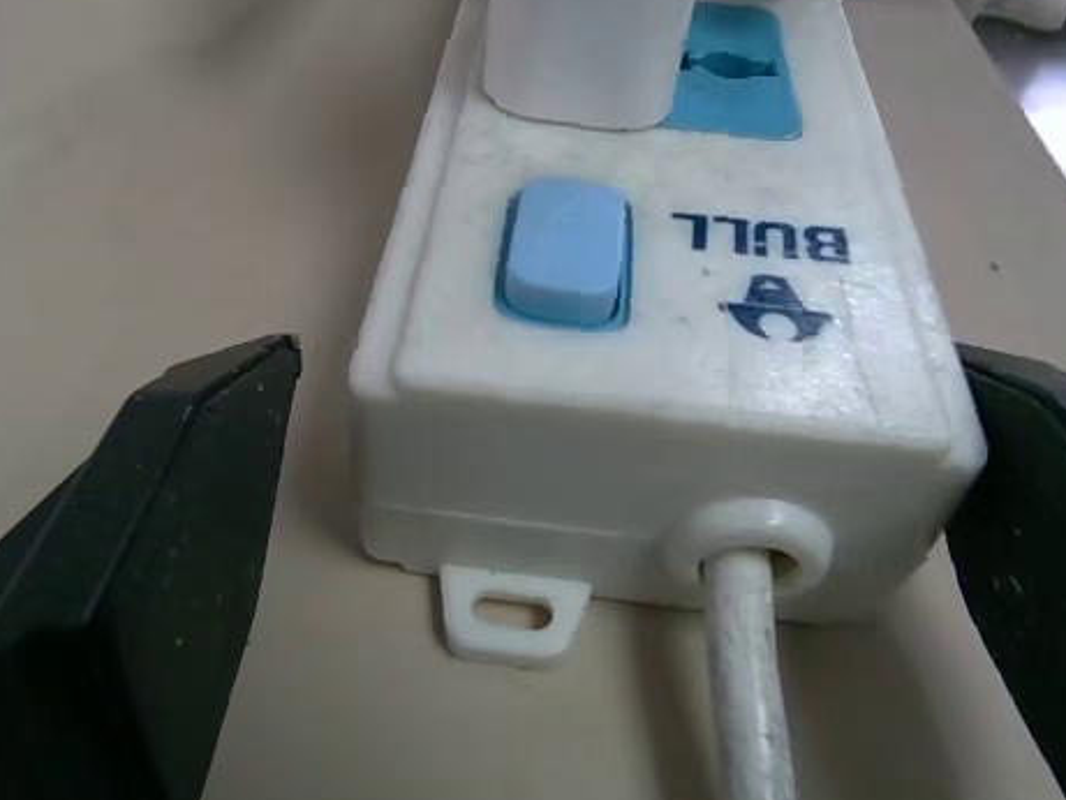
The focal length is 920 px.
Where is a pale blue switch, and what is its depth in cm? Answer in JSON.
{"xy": [565, 269], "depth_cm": 8.5}
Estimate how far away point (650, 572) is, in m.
0.094
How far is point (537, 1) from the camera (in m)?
0.098
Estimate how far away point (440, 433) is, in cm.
8.2
